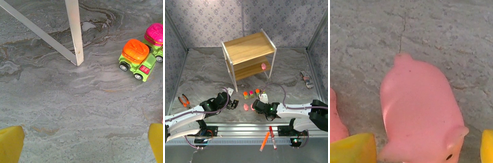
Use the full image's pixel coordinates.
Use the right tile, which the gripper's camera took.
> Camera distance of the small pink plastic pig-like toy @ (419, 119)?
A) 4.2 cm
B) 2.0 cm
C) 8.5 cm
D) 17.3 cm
C) 8.5 cm
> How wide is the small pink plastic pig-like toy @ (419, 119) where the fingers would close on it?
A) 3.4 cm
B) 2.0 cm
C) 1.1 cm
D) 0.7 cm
A) 3.4 cm
